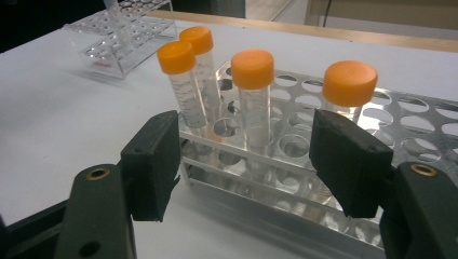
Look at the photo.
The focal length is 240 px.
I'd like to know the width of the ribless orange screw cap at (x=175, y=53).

1.8 centimeters.

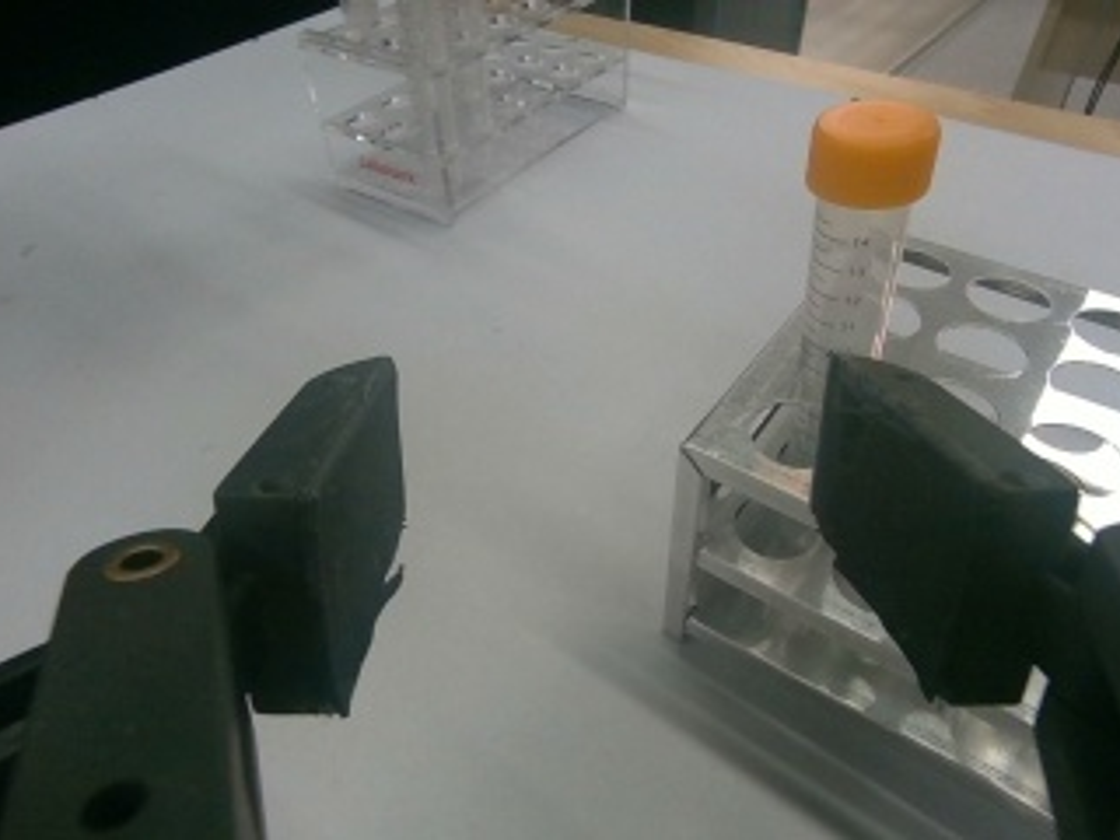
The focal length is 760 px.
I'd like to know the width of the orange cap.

2.0 centimeters.

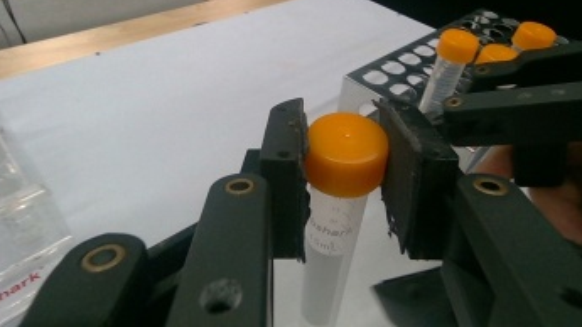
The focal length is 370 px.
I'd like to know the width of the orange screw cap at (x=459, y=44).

2.1 centimeters.

